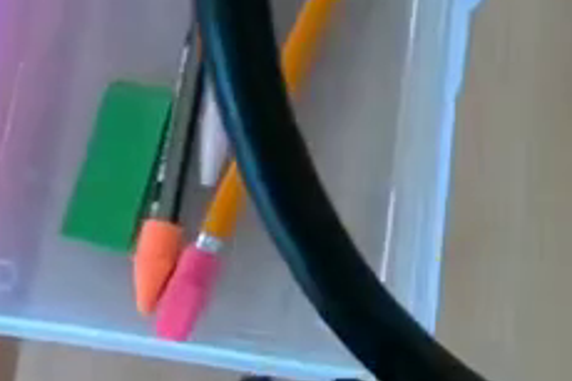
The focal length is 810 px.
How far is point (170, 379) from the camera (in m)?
0.218
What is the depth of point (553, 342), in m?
0.211
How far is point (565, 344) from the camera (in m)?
0.211
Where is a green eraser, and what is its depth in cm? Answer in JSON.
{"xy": [133, 110], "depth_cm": 22.5}
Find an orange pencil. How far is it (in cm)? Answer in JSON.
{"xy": [190, 292], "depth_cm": 21.1}
